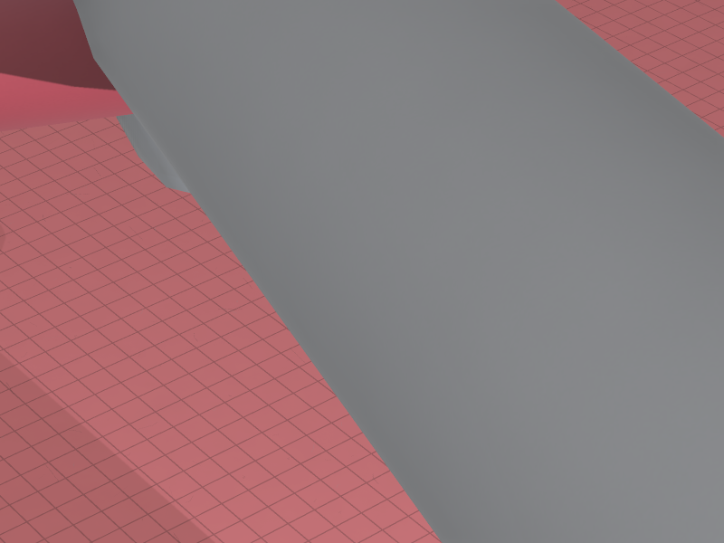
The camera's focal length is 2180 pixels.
Query: What's the camera's distance to pixel column 555, row 294 (centimeters)? Round it.
Result: Roughly 33 cm.
Query: Pixel column 120, row 290 to pixel column 652, row 116, how far (centimeters)? Round it.
Result: Roughly 270 cm.
Query: Please give distance of pixel column 365, row 405 from pixel column 578, row 6. Give it in centimeters. Round it.
Result: Roughly 342 cm.
